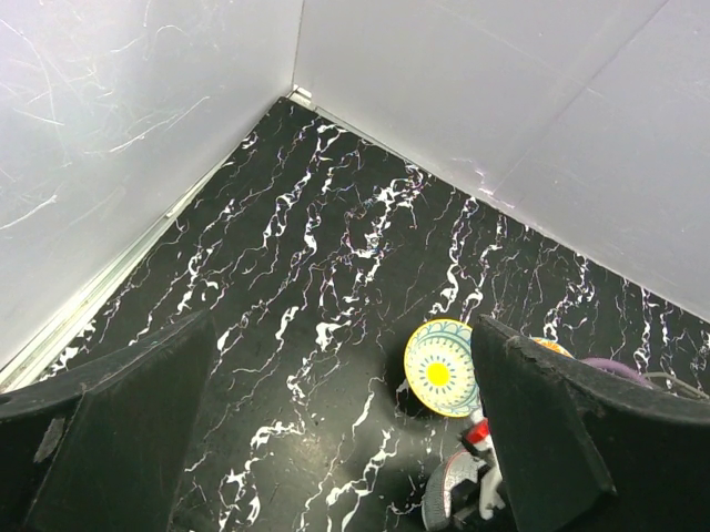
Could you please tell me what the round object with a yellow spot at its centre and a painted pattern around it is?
A patterned bowl
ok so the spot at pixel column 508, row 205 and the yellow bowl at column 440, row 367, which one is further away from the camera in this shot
The spot at pixel column 508, row 205.
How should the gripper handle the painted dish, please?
Grip its rim gently
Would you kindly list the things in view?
A patterned bowl, a partly hidden orange-edged item, a purple cord-like item, a red and white item, a grey and black item, two dark gripper fingers, a black marbled surface and grey walls
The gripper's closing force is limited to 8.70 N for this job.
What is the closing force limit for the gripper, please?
8.70 N
